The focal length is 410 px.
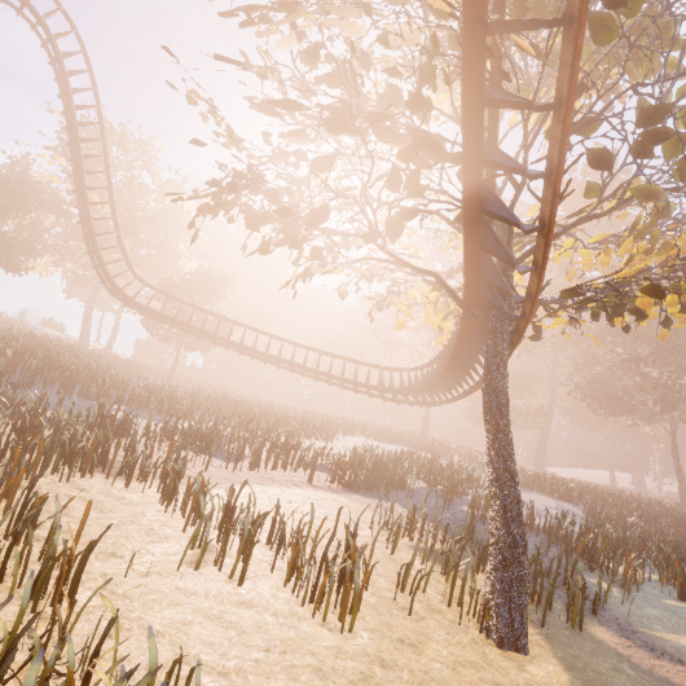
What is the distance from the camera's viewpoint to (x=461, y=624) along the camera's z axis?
781cm

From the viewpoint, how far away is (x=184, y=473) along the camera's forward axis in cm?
1242

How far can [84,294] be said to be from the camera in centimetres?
7516

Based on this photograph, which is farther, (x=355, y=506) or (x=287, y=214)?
(x=355, y=506)

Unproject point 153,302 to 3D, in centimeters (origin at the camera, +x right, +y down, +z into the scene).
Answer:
(-2672, -590, 6010)

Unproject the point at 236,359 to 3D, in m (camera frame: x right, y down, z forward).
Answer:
(-17.27, 2.52, 68.95)

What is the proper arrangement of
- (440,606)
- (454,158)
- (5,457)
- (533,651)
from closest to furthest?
(454,158), (533,651), (440,606), (5,457)

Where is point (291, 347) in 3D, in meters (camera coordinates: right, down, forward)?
(-8.35, 0.64, 69.92)

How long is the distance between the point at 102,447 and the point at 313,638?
319 inches

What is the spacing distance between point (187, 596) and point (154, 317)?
2460cm

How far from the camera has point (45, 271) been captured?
171 ft

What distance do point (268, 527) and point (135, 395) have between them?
47.9ft

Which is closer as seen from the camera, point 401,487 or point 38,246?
point 401,487

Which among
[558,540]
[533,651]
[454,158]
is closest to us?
[454,158]

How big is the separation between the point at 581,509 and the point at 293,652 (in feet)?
92.1

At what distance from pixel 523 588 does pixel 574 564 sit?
15.1 ft

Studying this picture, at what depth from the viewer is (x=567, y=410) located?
67.3 metres

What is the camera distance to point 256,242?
2636 inches

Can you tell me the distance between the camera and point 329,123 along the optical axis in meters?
6.15

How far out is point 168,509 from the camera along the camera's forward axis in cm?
994

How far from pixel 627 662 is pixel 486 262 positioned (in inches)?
323

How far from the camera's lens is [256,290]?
209ft
